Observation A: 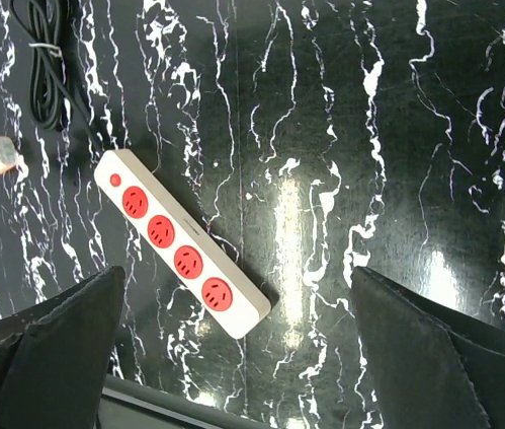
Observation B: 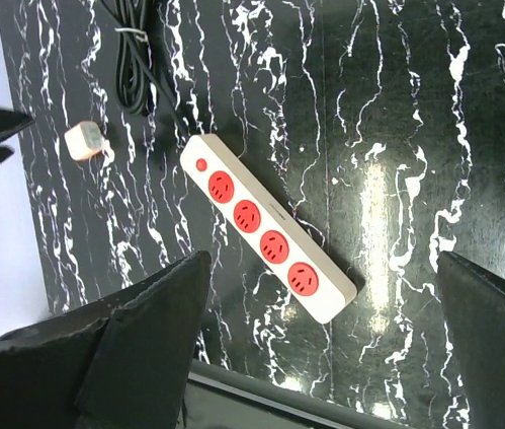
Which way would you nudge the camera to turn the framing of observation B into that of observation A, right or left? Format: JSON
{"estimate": "right"}
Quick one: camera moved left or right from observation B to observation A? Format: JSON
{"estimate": "right"}
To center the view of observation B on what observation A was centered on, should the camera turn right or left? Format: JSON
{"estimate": "right"}
